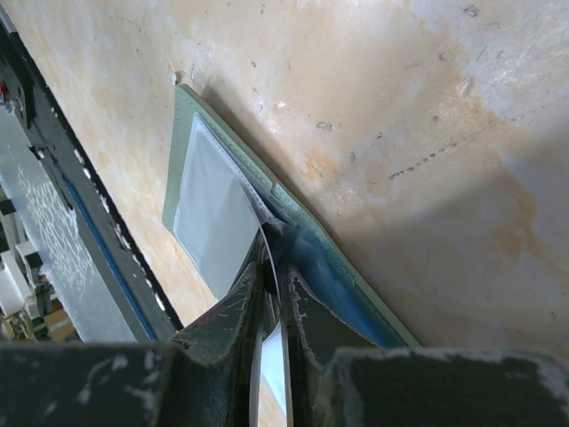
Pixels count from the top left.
Input: Between the surface at (x=38, y=114) and the surface at (x=164, y=172), how far is it?
Options: 50.6 cm | 23.2 cm
Output: 23.2 cm
Input: does the camera sit more than 8 cm from the surface at (x=326, y=29)
Options: Yes | No
Output: Yes
Input: Say which is nearer to the lens: the surface at (x=426, y=334) or the surface at (x=383, y=22).
Options: the surface at (x=383, y=22) | the surface at (x=426, y=334)
Output: the surface at (x=383, y=22)
Input: The surface at (x=164, y=172) farther than the surface at (x=319, y=221) by?
Options: 7.9 cm | 17.3 cm | 38.0 cm | 3.6 cm
Output: 7.9 cm
Input: Would you say the surface at (x=38, y=114) or the surface at (x=531, y=32) is farther from the camera?
Options: the surface at (x=38, y=114) | the surface at (x=531, y=32)
Output: the surface at (x=38, y=114)
Input: What's the straight distance from the surface at (x=426, y=334) over to the surface at (x=531, y=32)?
Options: 8.5 cm | 14.8 cm | 4.9 cm | 25.8 cm
Output: 8.5 cm
